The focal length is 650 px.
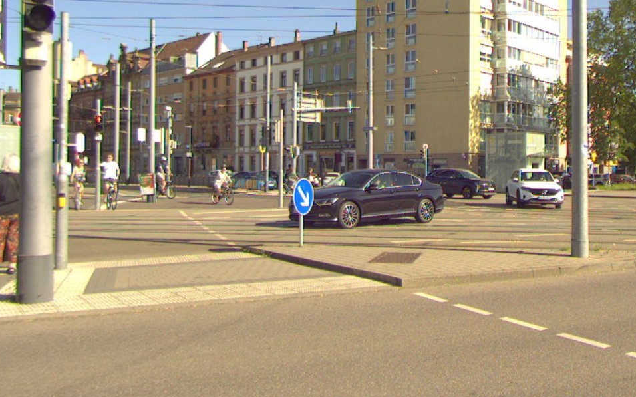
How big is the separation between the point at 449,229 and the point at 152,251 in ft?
21.5

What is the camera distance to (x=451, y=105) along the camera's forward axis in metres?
63.7

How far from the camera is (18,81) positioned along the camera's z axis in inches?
269

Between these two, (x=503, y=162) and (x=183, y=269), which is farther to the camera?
(x=503, y=162)

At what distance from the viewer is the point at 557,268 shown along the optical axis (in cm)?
873

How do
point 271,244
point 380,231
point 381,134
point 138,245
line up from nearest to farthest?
point 271,244
point 138,245
point 380,231
point 381,134

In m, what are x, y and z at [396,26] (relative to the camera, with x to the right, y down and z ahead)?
(8.42, -17.59, 68.58)

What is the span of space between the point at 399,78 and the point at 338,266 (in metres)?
61.6

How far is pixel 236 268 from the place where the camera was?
906cm

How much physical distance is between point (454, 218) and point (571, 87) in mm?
8324

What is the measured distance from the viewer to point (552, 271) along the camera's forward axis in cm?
860

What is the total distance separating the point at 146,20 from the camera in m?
29.2

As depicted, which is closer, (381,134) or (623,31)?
(623,31)

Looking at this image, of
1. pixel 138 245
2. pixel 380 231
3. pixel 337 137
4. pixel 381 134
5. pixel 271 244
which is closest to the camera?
pixel 271 244

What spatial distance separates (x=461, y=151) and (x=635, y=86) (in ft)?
56.0

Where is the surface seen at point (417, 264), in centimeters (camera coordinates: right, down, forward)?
(130, 83, 846)

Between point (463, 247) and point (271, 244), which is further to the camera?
point (271, 244)

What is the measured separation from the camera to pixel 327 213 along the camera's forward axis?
52.9ft

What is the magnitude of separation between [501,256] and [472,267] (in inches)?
45.2

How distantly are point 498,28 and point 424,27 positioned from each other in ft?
24.7

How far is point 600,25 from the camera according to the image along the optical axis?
61.8m

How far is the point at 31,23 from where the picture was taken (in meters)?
6.62

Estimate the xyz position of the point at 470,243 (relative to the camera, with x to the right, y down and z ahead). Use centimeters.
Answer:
(257, 73, 1082)
